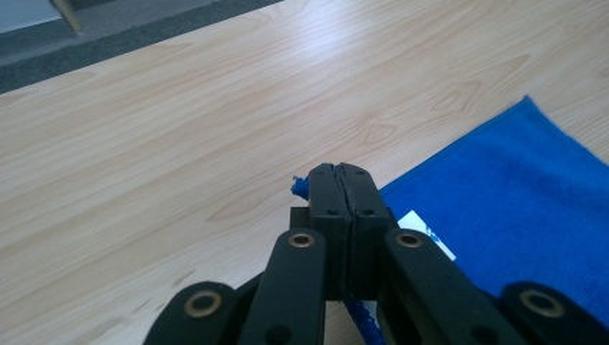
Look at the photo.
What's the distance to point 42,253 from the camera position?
About 18.8 cm.

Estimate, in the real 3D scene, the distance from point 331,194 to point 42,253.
I'd say 19.9 cm.

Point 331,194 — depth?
Close to 8.8 cm.

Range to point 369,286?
Roughly 8.0 cm from the viewpoint.

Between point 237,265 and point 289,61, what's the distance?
Straight line: 18.2 cm.

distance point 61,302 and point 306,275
They're about 18.7 cm apart.

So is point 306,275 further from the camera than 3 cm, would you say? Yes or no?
yes

